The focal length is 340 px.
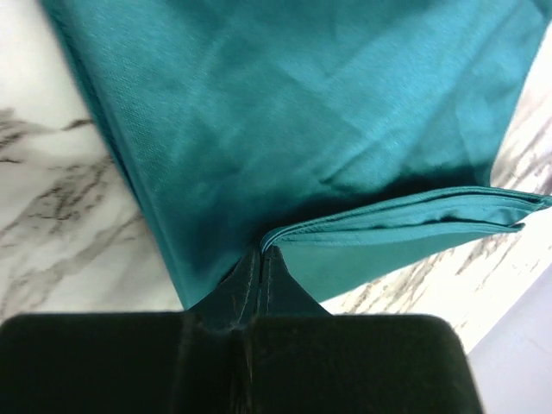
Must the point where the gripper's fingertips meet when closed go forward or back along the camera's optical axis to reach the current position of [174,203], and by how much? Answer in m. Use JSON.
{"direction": "back", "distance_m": 0.029}

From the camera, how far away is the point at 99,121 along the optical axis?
0.315ft

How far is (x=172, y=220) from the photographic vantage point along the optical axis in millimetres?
123

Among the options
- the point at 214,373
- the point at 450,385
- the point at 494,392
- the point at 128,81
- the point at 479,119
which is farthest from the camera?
the point at 494,392

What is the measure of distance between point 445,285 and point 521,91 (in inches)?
7.47

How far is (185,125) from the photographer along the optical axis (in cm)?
10.9

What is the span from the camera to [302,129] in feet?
0.441

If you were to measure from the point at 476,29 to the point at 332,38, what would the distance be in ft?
0.295

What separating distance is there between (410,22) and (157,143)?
11.4 centimetres

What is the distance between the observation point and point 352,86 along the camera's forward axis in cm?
13.8

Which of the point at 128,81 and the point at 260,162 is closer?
the point at 128,81

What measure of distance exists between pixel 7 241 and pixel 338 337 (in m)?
0.109

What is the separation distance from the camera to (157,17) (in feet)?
0.292

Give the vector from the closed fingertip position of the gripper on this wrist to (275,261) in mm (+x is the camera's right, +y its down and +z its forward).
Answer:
(5, -1, -28)

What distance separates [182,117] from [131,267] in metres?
0.061

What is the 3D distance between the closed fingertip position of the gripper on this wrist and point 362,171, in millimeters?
62

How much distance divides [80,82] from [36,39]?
0.041ft

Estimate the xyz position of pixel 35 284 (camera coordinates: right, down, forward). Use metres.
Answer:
(-0.080, 0.025, 0.110)

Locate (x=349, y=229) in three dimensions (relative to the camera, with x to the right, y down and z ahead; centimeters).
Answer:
(3.7, 1.1, 17.4)

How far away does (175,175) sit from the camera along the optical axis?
115mm

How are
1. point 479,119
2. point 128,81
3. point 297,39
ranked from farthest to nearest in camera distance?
point 479,119 > point 297,39 > point 128,81

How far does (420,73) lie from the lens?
0.512 feet

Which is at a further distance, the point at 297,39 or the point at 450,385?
the point at 297,39

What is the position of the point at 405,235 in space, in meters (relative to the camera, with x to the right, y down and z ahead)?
(0.075, 0.016, 0.200)

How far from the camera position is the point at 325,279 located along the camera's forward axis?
0.189m

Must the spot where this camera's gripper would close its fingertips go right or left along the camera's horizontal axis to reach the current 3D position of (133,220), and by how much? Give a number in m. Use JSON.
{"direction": "left", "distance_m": 0.045}

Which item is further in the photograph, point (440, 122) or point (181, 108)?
point (440, 122)
